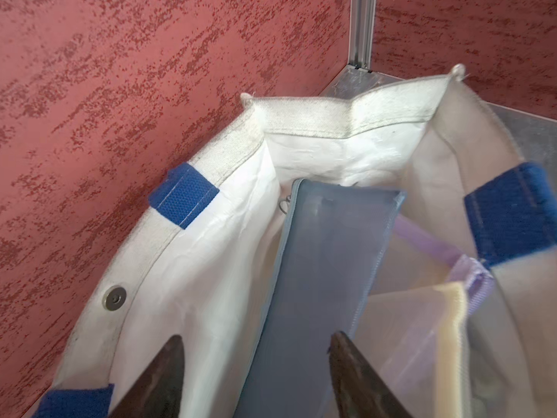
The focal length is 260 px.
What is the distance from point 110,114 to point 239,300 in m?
0.226

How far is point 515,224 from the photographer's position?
0.427ft

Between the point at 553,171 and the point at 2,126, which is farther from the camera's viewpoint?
the point at 553,171

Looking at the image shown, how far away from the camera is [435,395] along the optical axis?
0.106 metres

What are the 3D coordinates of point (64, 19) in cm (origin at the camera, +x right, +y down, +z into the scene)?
(-17.3, -14.3, 18.9)

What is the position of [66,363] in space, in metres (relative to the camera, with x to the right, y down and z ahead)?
(-0.117, 0.080, 0.135)

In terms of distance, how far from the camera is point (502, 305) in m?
0.129

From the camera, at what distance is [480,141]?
0.152m

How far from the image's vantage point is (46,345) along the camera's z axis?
0.323m

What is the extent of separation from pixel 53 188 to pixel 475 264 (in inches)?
13.37

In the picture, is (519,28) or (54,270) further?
(519,28)

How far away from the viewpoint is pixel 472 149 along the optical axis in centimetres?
15.6

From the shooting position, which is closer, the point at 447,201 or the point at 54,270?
the point at 447,201

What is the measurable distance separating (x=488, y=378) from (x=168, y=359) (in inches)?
5.54

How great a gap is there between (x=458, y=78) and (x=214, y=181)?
165 mm

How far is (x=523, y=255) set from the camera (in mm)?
126

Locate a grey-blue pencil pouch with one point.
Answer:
(326, 258)

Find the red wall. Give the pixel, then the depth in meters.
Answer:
(91,130), 0.242 meters

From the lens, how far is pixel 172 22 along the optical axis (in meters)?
0.253
